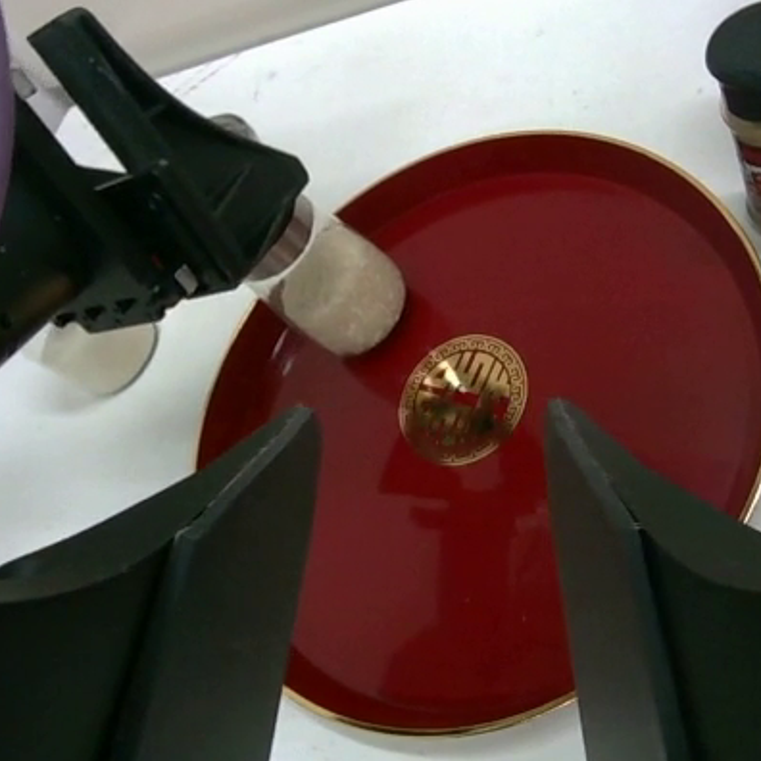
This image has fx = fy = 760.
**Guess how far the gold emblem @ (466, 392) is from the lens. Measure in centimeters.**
Looks like 37.7 cm.

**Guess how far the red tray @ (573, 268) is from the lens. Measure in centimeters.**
Looks like 38.5 cm.

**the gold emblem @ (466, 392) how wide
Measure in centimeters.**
Somewhere near 6.8 cm.

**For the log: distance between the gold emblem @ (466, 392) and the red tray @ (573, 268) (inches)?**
Best guess: 3.3 in.

